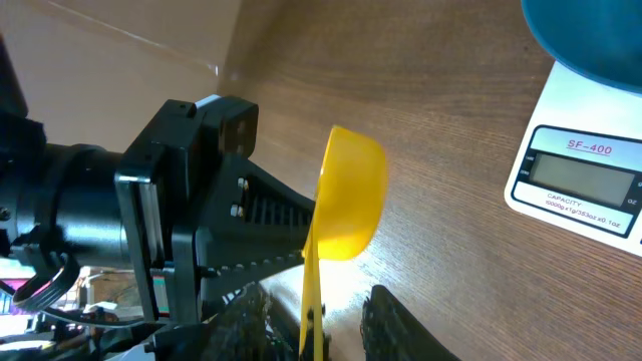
The camera is separated from the surface at <163, 298> by 6.0 inches.
The surface at <217, 22> has a depth from the camera of 30.0 inches.
Out of the surface at <194, 262> and the surface at <220, 25>, closest to the camera is the surface at <194, 262>.
The estimated distance from the surface at <608, 261> to the surface at <163, 298> is 10.3 inches.
Seen from the camera, of the surface at <608, 261> and the surface at <153, 295> the further one is the surface at <608, 261>.
Going straight from the surface at <194, 262> to the surface at <153, 295> covers 1.4 inches.
